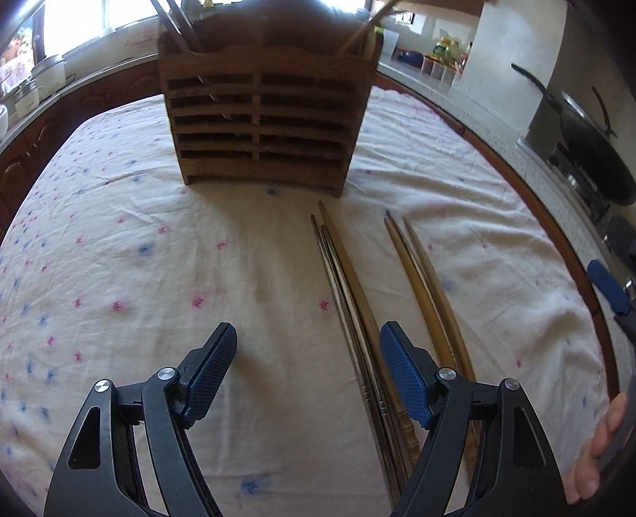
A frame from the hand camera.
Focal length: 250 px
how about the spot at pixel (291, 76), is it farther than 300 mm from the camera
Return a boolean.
false

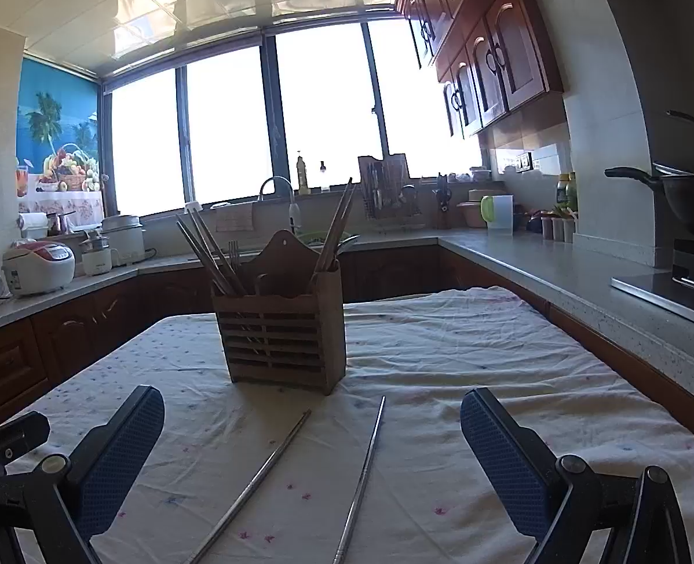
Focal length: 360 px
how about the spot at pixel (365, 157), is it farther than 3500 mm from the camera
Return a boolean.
false

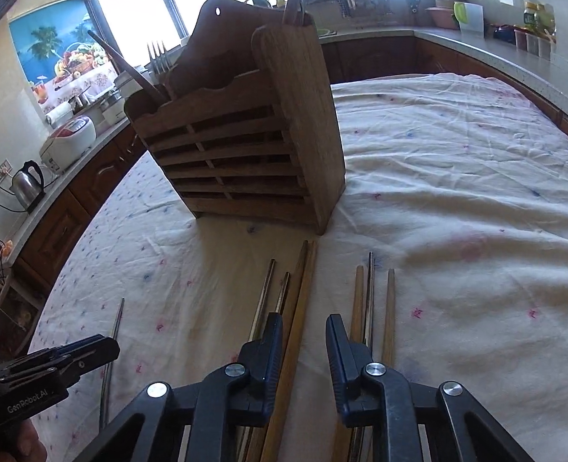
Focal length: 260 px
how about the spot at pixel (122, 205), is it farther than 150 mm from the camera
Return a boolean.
true

